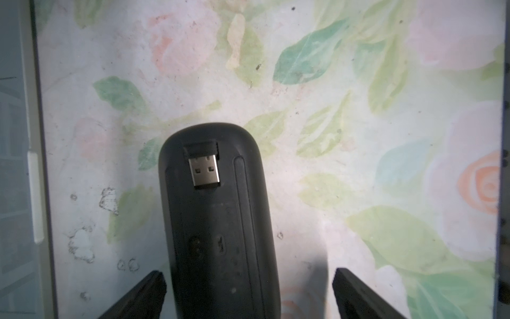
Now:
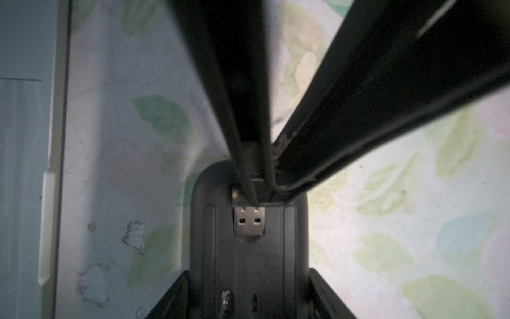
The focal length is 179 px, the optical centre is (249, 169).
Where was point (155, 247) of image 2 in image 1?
[126, 207]
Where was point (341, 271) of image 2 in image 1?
[288, 211]
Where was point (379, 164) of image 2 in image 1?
[315, 110]
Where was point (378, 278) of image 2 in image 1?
[323, 215]
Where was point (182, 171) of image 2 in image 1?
[141, 140]
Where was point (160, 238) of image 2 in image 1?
[129, 199]
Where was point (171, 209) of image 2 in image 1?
[135, 173]
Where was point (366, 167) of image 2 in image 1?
[303, 114]
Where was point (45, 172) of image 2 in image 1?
[29, 152]
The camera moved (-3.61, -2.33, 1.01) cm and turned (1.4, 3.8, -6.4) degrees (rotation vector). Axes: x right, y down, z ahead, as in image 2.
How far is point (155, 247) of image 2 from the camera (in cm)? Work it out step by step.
Match in image 1: (126, 207)
Lens distortion: small, but non-square pixels can throw off triangulation
Depth ≈ 9.6 cm
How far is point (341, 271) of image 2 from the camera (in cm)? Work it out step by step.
Match in image 1: (288, 211)
Lens distortion: small, but non-square pixels can throw off triangulation
Depth ≈ 9.6 cm
